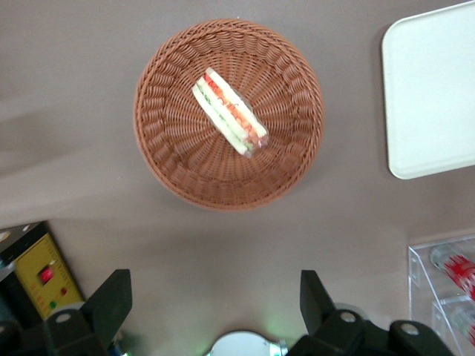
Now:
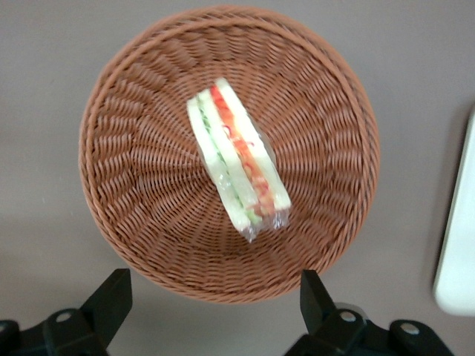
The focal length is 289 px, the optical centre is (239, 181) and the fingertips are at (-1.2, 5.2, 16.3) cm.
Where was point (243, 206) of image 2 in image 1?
[240, 140]
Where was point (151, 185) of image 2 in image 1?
[183, 148]
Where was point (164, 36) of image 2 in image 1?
[167, 53]
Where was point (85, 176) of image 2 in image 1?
[144, 153]
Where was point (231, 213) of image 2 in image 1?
[235, 147]
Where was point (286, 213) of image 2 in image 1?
[265, 137]
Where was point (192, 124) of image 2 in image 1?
[198, 102]
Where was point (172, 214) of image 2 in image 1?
[202, 164]
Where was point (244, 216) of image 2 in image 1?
[242, 145]
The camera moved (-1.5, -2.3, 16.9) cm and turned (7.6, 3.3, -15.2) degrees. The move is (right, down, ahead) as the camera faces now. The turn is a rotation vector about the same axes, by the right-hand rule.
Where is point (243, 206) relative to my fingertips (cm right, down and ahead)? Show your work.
In image 1: (240, 140)
Lens distortion: small
Without the rotation = (240, 140) rotated by (-7.6, -3.3, 15.2) degrees = (229, 178)
Disparity in y = 178 - 206 = -28 px
Pixels from centre = 178 - 181 = -3 px
Depth = (focal length * move down - pixels from centre * move ahead) / disparity = (289 * (-2.3) - (-3) * 16.9) / (-28) = (-664.7 - (-50.7)) / (-28) = -614 / (-28) = 21.9 cm
Right of the camera = (x - centre x) * depth / focal length = (243 - 239) * 21.9 / 289 = 0.3 cm
Down from the camera = (y - centre y) * depth / focal length = (206 - 181) * 21.9 / 289 = 1.9 cm
From the fingertips = (right, down, depth) - fingertips = (0.3, 1.9, 21.9) - (-1.2, 5.2, 16.3) = (1.5, -3.3, 5.6) cm
Would the fingertips close on that exact spot? no
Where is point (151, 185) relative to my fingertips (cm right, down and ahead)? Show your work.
In image 1: (183, 148)
Lens distortion: small
Without the rotation = (183, 148) rotated by (-7.6, -3.3, 15.2) degrees = (172, 170)
Disparity in x = 172 - 151 = 21 px
Pixels from centre = 172 - 239 = -67 px
Depth = (focal length * move right - pixels from centre * move ahead) / disparity = (289 * (-1.5) - (-67) * 16.9) / 21 = (-433.5 - (-1132.3)) / 21 = 698.8 / 21 = 33.3 cm
Right of the camera = (x - centre x) * depth / focal length = (151 - 239) * 33.3 / 289 = -10.1 cm
Down from the camera = (y - centre y) * depth / focal length = (185 - 181) * 33.3 / 289 = 0.5 cm
From the fingertips = (right, down, depth) - fingertips = (-10.1, 0.5, 33.3) - (-1.2, 5.2, 16.3) = (-8.9, -4.7, 17.0) cm
Would the fingertips close on that exact spot? no
